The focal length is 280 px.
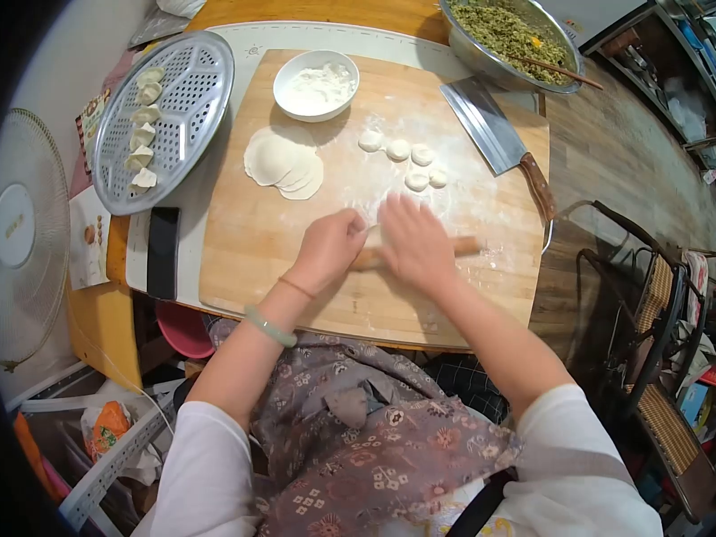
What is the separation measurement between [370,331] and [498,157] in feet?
1.208

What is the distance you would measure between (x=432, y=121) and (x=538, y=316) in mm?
1029

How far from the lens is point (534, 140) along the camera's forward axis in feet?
1.371

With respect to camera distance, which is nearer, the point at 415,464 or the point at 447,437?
the point at 415,464

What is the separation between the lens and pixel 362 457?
0.201 m

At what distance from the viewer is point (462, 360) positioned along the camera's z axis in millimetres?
448

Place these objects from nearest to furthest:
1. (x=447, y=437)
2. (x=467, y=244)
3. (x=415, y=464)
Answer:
1. (x=415, y=464)
2. (x=447, y=437)
3. (x=467, y=244)

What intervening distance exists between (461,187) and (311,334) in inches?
13.42

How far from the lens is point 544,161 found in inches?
16.38

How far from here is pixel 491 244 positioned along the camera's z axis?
0.422m

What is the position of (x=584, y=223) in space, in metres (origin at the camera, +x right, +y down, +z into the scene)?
(1.082, -0.218, 0.983)

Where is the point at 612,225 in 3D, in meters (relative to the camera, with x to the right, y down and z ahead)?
(1.383, -0.238, 1.019)

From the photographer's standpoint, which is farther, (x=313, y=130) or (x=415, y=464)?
(x=313, y=130)

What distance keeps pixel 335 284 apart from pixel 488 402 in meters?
0.336

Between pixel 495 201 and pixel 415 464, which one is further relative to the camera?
pixel 495 201

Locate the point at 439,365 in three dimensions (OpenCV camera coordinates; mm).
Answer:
(143, 177, 461)

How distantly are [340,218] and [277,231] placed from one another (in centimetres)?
11.8

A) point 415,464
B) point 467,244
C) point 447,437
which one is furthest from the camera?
point 467,244

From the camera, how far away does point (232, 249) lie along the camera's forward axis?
406 millimetres

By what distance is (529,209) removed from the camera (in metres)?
0.419

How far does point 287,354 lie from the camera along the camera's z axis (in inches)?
17.35

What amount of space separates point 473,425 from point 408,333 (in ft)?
0.728

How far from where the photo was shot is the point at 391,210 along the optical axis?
38.9cm
